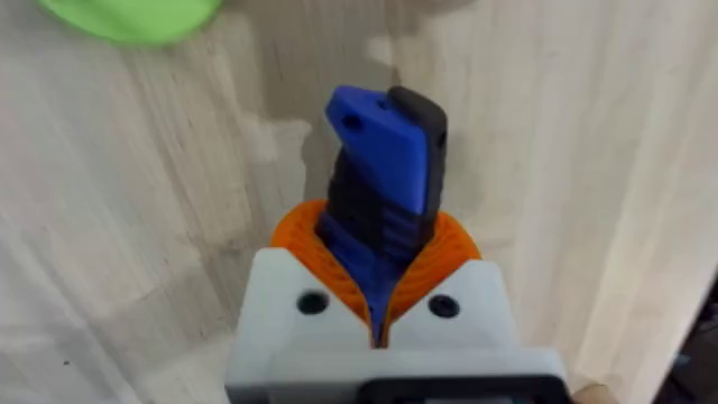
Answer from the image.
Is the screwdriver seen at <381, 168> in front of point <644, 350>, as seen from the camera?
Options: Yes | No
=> Yes
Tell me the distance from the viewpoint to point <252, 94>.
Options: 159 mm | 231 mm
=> 231 mm
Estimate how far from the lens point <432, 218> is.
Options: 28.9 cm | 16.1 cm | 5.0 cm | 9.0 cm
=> 16.1 cm
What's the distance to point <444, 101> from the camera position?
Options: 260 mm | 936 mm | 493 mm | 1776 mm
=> 260 mm
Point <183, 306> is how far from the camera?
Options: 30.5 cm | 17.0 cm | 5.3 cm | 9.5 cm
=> 30.5 cm
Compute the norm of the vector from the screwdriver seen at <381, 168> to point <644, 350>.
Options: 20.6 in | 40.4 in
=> 20.6 in
